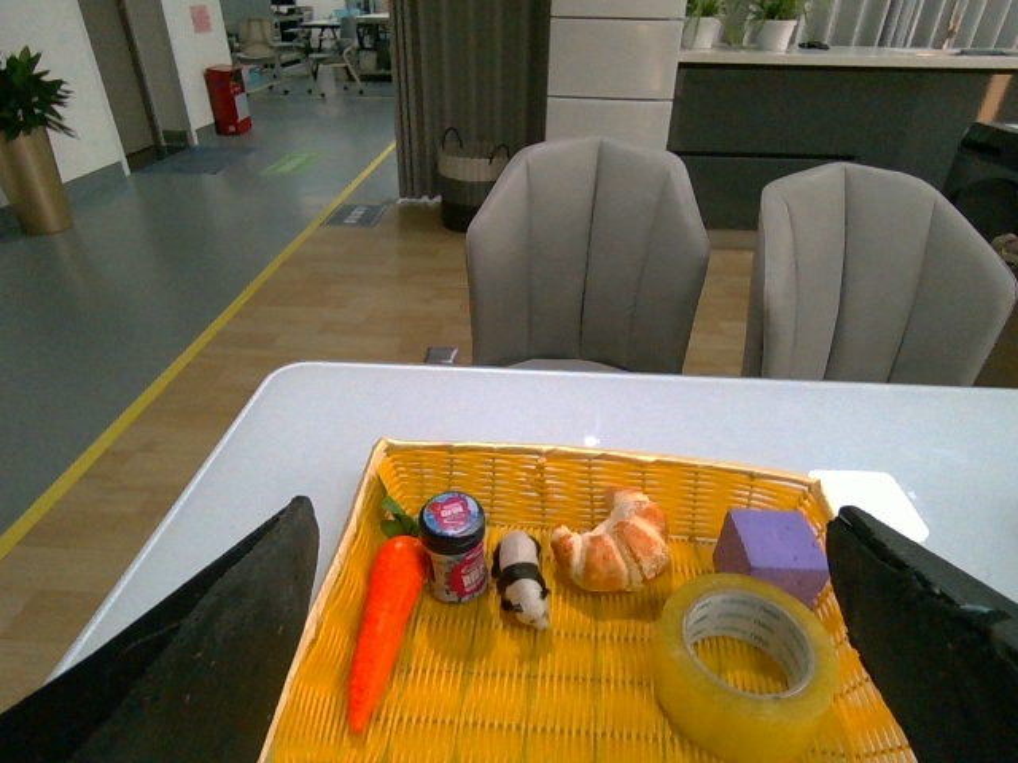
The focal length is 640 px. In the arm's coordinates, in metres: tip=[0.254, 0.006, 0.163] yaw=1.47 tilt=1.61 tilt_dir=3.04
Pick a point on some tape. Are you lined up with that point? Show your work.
Tape: at (740, 717)
Spot straight below the gripper: below the image
Gap right in the image ≈ 0.136 m
Gap up in the image ≈ 0.157 m
Image right, in the arm's axes = (cos(yaw), sin(yaw)) = (cos(1.47), sin(1.47)) = (0.101, 0.995)
Image up, in the arm's axes = (-sin(yaw), cos(yaw)) = (-0.995, 0.101)
Move = gap right · image right + gap up · image up = 0.136 · (0.101, 0.995) + 0.157 · (-0.995, 0.101) = (-0.142, 0.151) m
Goal = tip + move = (0.254, 0.006) + (-0.142, 0.151) = (0.112, 0.157) m
Distance to move = √((-0.142)² + 0.151²) = 0.207 m
Lined up (within 0.02 m)? 0.207 ≥ 0.02, so no
